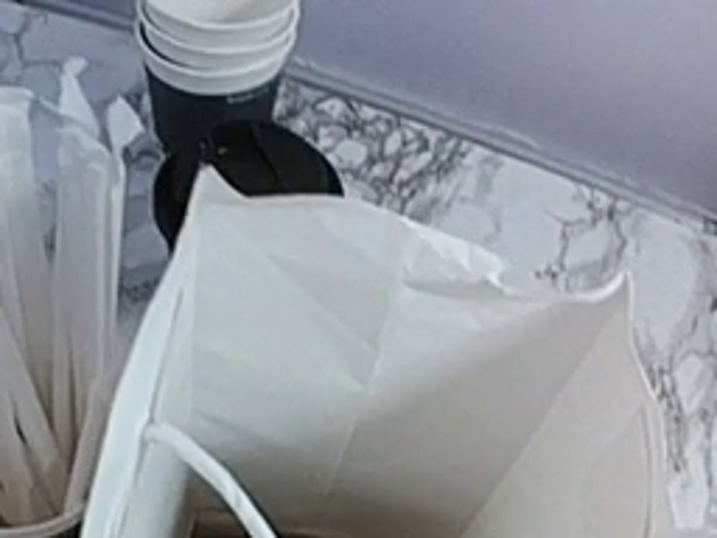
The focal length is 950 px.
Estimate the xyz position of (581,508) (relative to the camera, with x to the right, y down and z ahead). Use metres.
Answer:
(0.060, 0.063, 0.243)

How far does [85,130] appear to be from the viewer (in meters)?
0.283

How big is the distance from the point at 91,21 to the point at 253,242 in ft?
1.667

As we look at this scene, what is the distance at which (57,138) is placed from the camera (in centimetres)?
28.6

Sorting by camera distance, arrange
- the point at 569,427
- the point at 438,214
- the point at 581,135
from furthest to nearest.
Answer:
1. the point at 581,135
2. the point at 438,214
3. the point at 569,427

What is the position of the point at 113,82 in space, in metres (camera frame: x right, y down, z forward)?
(-0.168, -0.131, 0.635)

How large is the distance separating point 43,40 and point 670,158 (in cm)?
47.3

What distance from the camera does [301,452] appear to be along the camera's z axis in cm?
32.4

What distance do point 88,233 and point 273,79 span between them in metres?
0.242

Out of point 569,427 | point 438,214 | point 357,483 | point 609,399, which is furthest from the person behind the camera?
point 438,214

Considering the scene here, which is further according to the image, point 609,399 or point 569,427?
point 569,427

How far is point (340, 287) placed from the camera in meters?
0.246

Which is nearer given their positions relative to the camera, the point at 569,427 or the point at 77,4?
the point at 569,427

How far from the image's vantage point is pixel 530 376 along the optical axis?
0.875ft

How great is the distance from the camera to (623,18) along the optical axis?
2.035ft

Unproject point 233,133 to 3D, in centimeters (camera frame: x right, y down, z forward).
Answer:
(-5.8, -6.4, 44.2)

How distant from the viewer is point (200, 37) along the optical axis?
47.3 centimetres

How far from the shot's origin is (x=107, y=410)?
352 millimetres

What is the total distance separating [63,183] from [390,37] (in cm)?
43.8

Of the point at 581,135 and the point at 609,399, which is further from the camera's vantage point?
the point at 581,135

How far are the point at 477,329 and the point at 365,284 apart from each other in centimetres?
3.3

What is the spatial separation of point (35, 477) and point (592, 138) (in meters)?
0.490

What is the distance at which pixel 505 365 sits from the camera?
10.38 inches
